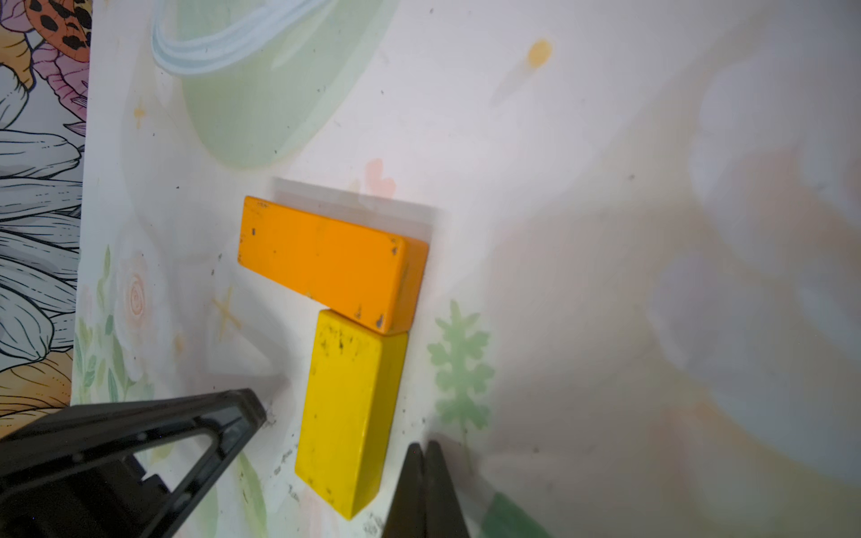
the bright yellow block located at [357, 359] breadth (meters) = 0.03
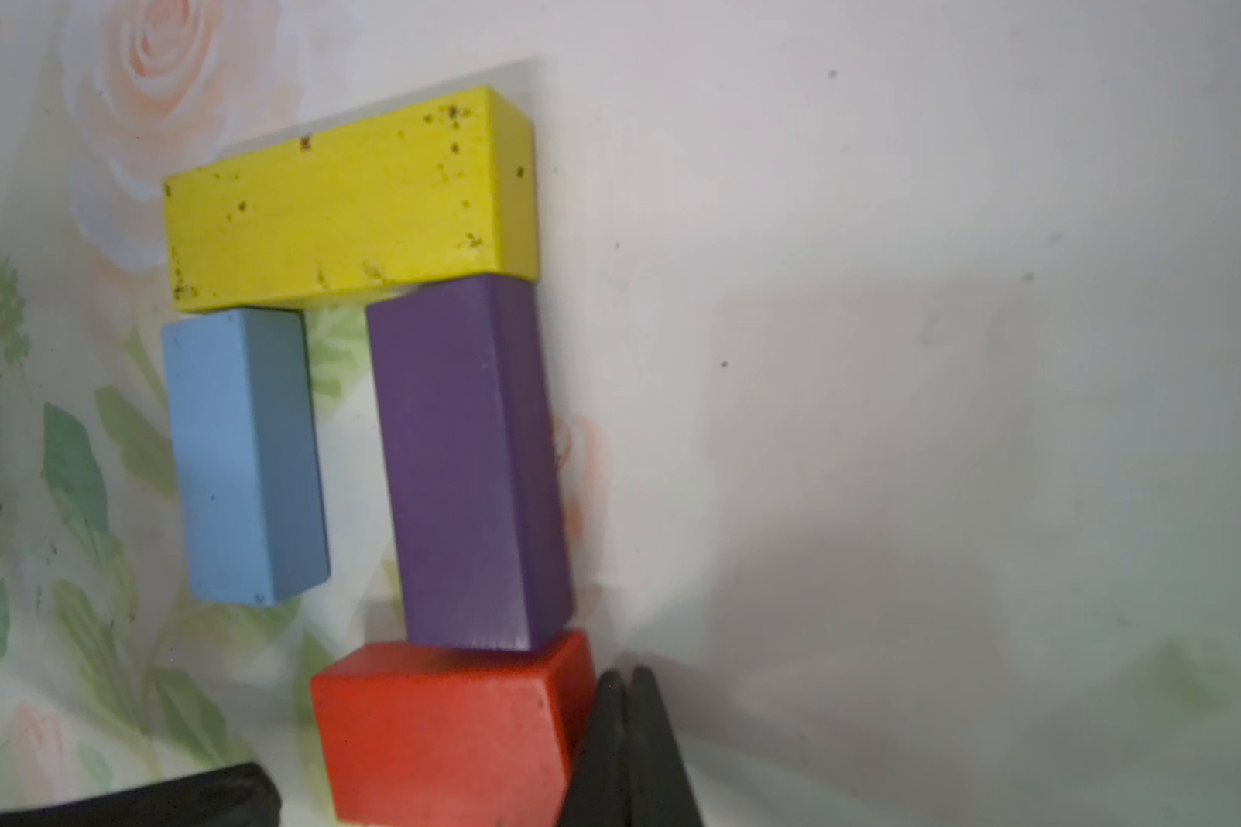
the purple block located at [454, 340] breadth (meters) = 0.03
